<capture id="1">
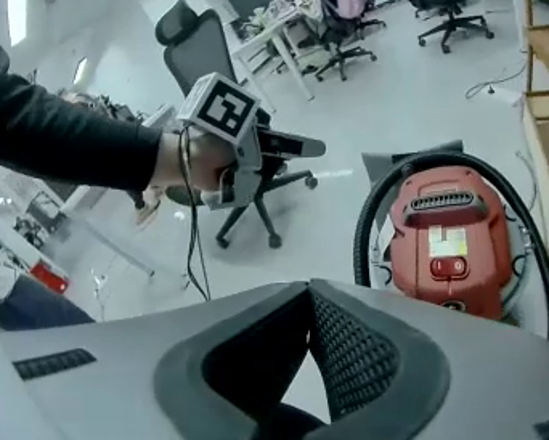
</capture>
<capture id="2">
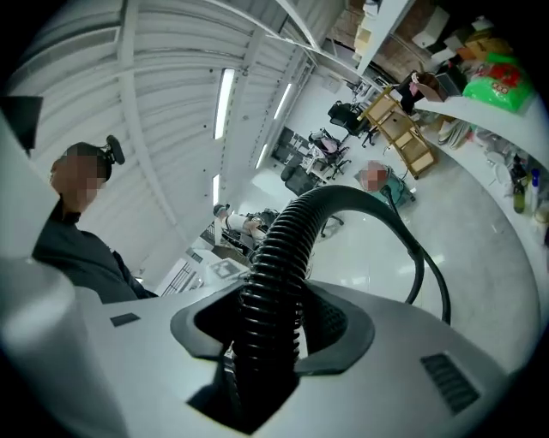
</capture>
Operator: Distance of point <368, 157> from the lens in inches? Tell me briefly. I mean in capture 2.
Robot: 80.6in, roughly.
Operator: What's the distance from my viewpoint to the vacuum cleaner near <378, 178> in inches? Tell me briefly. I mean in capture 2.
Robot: Around 35.0in.
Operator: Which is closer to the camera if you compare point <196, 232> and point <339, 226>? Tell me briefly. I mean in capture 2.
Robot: The closer one is point <339, 226>.
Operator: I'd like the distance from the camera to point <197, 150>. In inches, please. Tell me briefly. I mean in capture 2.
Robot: About 92.1in.
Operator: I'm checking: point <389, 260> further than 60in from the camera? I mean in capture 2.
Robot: no
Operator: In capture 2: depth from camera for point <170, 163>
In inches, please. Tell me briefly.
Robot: That's 75.9in.
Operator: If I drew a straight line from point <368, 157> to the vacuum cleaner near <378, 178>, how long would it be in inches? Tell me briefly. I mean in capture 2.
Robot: Straight line: 68.2in.
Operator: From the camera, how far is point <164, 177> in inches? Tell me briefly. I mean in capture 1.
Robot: I'd say 11.3in.
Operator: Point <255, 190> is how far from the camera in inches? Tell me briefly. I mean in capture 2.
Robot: Looks like 221.6in.
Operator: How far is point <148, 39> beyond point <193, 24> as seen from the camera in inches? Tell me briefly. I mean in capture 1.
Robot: Depth difference is 93.7in.
